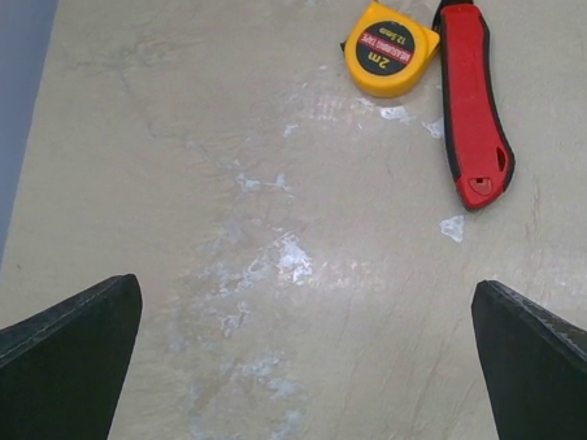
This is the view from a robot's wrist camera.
Question: Relative to the hand, does the yellow tape measure @ column 391, row 47 fall on the left or right?
Answer: right

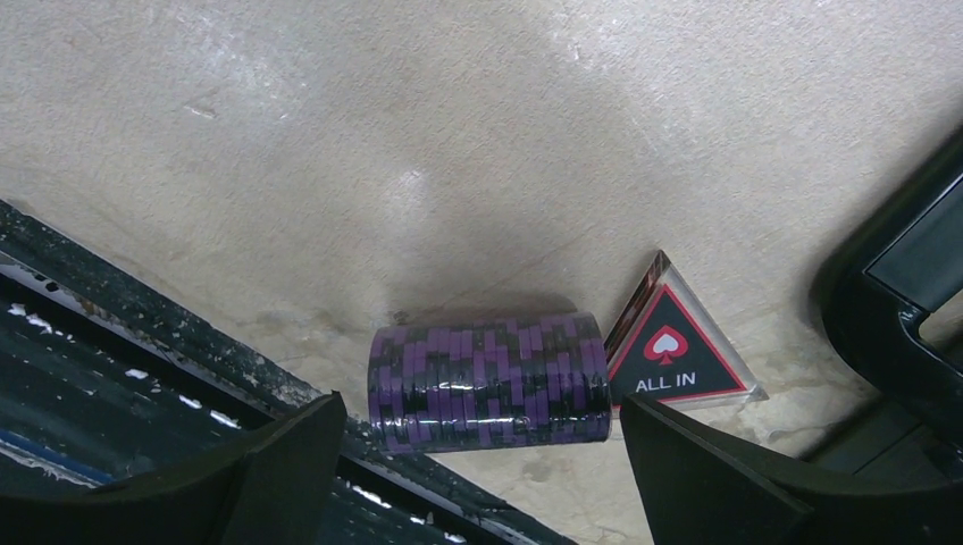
Question: Relative to the hand, does the black table-edge rail @ column 136, row 352 fall on the left or right?
Answer: left

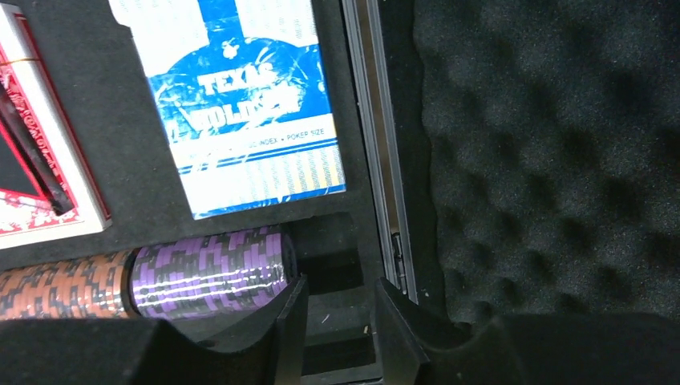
Question: Relative to the hand, does the blue deck @ column 240, row 104 fall on the left or right?
Answer: left

